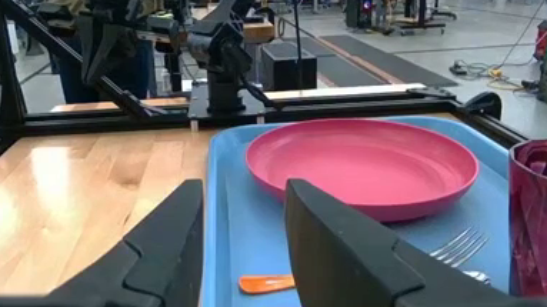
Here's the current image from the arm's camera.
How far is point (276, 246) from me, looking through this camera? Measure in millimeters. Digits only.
419

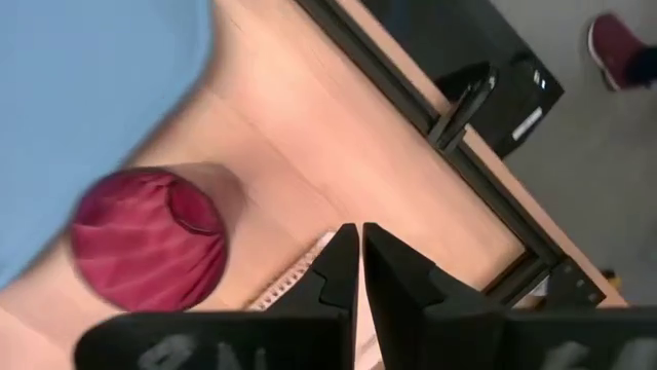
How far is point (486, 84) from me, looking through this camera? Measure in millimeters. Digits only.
241

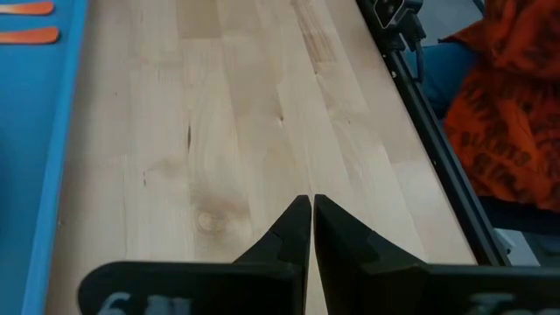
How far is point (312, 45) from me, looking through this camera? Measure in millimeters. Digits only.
351

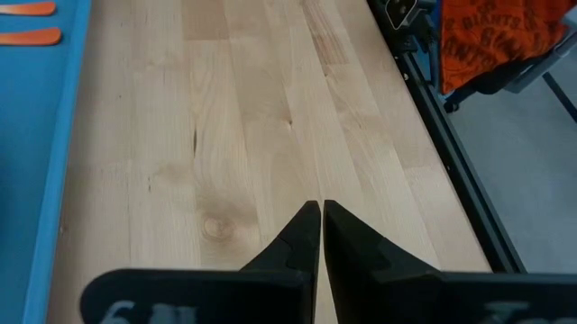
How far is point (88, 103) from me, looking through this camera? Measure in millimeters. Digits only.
261

